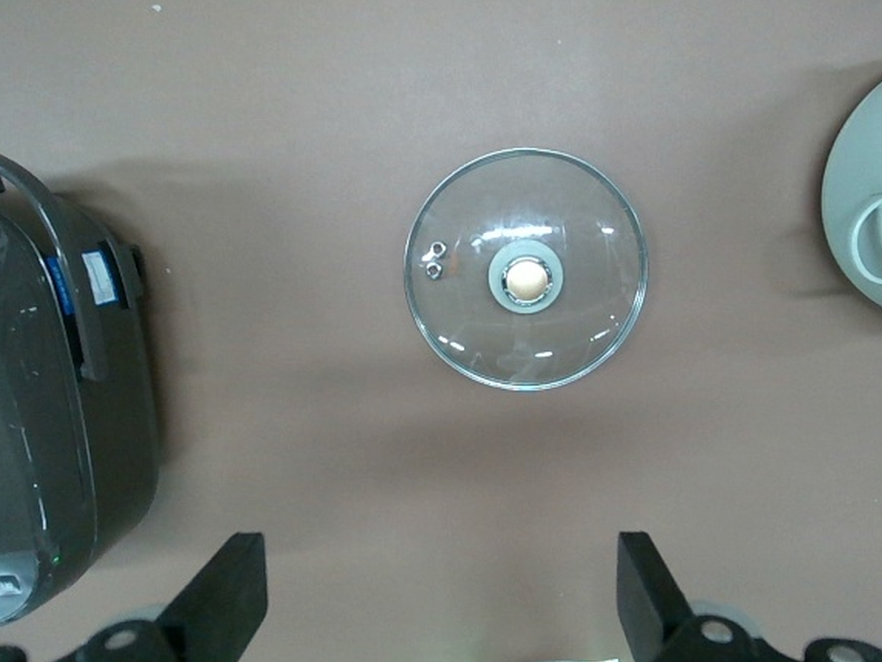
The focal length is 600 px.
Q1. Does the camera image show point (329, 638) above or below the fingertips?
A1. below

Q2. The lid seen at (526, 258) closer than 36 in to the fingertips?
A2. yes

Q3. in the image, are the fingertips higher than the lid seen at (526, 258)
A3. no

